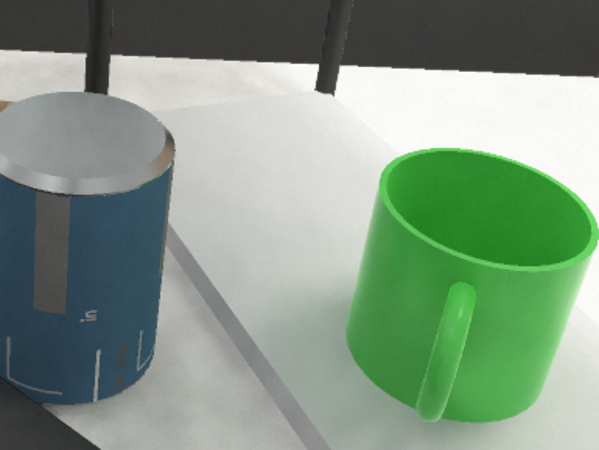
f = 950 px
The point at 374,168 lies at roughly 55.9 cm from the camera.
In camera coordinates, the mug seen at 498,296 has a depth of 36.5 cm.
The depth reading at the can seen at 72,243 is 33.9 cm.
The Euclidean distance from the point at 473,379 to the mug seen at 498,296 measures 4.1 cm.
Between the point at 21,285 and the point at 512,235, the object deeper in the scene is the point at 512,235.
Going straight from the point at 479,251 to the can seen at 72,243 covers 20.2 cm.
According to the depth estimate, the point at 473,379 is 38.9 cm from the camera.
